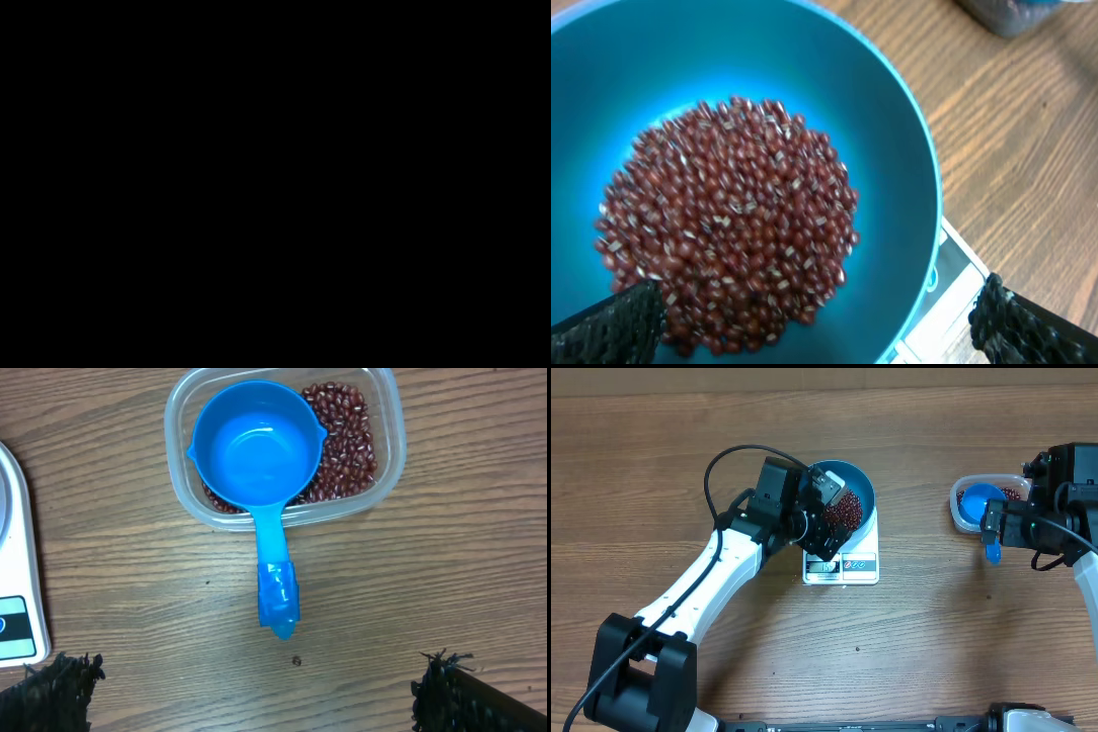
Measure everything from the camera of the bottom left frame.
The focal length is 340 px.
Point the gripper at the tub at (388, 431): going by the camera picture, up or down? Up.
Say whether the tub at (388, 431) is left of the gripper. No
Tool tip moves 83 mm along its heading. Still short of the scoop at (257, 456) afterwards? Yes
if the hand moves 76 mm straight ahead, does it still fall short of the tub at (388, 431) Yes
